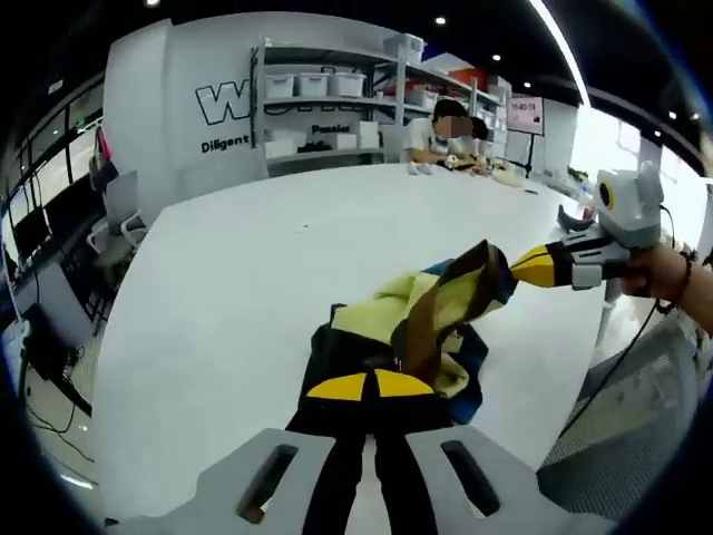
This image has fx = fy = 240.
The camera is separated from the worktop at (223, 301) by 31.6cm.
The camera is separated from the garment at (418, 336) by 17.0cm.
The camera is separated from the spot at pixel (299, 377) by 22.8cm.
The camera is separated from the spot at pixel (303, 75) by 159.5cm.
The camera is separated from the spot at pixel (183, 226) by 55.4cm.
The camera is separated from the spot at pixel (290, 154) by 192.7cm.
